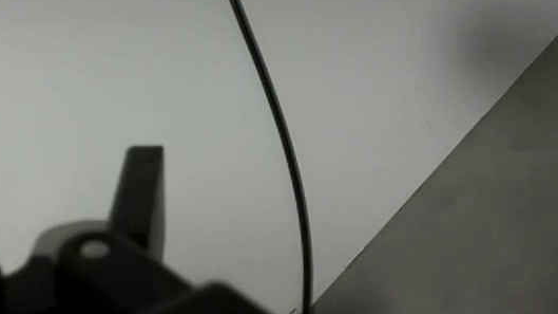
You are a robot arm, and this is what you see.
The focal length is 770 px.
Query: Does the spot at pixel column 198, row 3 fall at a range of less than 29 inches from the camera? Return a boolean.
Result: true
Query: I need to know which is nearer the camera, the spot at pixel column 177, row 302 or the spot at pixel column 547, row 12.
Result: spot at pixel column 177, row 302
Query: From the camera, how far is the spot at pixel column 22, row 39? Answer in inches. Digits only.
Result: 14.6
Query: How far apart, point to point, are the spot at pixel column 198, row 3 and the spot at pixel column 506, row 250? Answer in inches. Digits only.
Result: 8.9
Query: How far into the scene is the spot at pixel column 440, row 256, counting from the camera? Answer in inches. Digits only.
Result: 17.7
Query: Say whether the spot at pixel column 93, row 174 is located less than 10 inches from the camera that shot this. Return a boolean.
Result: false
